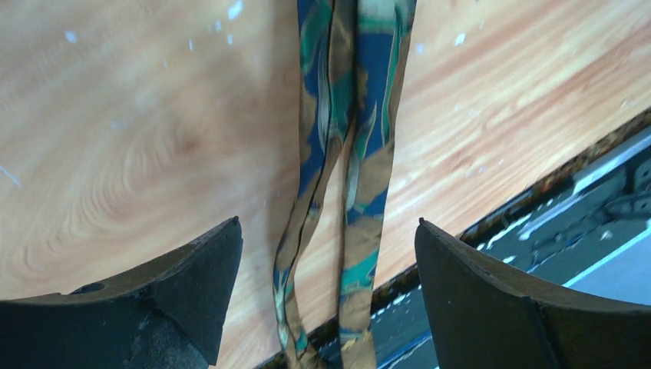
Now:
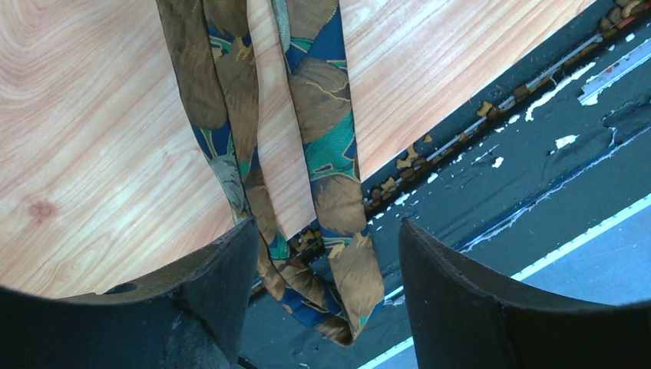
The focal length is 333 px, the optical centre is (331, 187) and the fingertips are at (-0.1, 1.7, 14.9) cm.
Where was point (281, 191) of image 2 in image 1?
[308, 301]
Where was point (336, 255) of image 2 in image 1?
[348, 348]
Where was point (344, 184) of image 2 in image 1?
[362, 295]
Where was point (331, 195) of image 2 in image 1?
[352, 303]
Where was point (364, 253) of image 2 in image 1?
[367, 345]
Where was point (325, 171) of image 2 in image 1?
[353, 286]
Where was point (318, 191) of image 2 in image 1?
[344, 300]
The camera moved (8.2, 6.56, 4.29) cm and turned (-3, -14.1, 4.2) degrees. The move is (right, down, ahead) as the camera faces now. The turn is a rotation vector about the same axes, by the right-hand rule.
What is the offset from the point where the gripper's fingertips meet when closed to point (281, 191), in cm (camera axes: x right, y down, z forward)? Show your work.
Same point in image 1: (308, 301)
Lens distortion: small
With the camera's turn undone = (308, 301) rotated by (3, 14.1, -4.2) degrees = (398, 282)
Disparity in x = 398 − 281 = 117 px
Pixels from centre = 398 − 331 = 67 px
Depth = (focal length × move right − pixels from centre × move ahead) ÷ disparity = (333 × 8.2 − 67 × 4.29) ÷ 117 = (2730.6 − 287.43) ÷ 117 = 2443.17 ÷ 117 = 20.9 cm
Right of the camera = (x − centre x) × depth ÷ focal length = (281 − 331) × 20.9 ÷ 333 = -3.1 cm
Down from the camera = (y − centre y) × depth ÷ focal length = (191 − 187) × 20.9 ÷ 333 = 0.3 cm
Offset = (right, down, depth) − fingertips = (-3.1, 0.3, 20.9) − (-0.1, 1.7, 14.9) = (-3.0, -1.4, 6.0) cm
Is that point where the fingertips would close? no
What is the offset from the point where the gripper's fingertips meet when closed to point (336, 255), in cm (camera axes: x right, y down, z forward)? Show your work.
Same point in image 1: (348, 348)
Lens distortion: small
With the camera's turn undone = (348, 348) rotated by (3, 14.1, -4.2) degrees = (443, 329)
Disparity in x = 443 − 336 = 107 px
Pixels from centre = 443 − 331 = 112 px
Depth = (focal length × move right − pixels from centre × move ahead) ÷ disparity = (333 × 8.2 − 112 × 4.29) ÷ 107 = (2730.6 − 480.48) ÷ 107 = 2250.12 ÷ 107 = 21.0 cm
Right of the camera = (x − centre x) × depth ÷ focal length = (336 − 331) × 21.0 ÷ 333 = 0.3 cm
Down from the camera = (y − centre y) × depth ÷ focal length = (255 − 187) × 21.0 ÷ 333 = 4.3 cm
Offset = (right, down, depth) − fingertips = (0.3, 4.3, 21.0) − (-0.1, 1.7, 14.9) = (0.4, 2.6, 6.1) cm
Is that point where the fingertips would close? no
